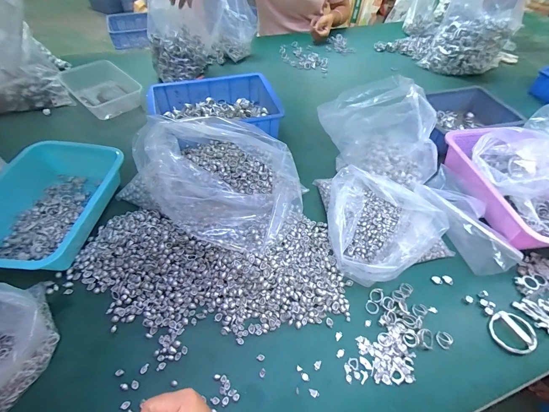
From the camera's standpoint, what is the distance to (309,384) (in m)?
0.381

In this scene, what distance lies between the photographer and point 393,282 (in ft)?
1.551

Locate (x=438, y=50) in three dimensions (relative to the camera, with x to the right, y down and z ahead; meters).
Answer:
(0.534, -0.508, 0.906)

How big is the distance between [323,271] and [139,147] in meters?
0.380

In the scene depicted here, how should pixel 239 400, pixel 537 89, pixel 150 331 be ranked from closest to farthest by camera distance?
pixel 239 400 < pixel 150 331 < pixel 537 89

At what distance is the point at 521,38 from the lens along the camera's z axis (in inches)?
43.63

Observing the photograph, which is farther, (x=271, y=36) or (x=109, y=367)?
(x=271, y=36)

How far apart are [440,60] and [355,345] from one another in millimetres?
941

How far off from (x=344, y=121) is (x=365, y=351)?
43.6 cm

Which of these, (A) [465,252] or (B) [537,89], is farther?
(B) [537,89]

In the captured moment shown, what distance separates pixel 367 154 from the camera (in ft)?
1.959

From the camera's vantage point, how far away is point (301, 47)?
971 millimetres

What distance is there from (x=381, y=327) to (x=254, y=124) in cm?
47.1

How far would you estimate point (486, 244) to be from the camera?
43.6cm

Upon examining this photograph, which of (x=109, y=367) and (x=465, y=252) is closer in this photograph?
(x=109, y=367)

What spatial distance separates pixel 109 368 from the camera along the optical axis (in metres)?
0.390

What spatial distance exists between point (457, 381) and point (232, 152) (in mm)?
511

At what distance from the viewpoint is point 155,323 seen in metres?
0.423

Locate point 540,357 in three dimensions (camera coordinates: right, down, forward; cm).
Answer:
(38.4, 21.9, 40.1)

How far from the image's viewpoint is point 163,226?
49.0 centimetres

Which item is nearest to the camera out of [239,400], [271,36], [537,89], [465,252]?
[239,400]

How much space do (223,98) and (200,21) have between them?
0.785ft

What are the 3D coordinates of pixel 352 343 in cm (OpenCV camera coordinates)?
(11.6, 20.5, 41.4)
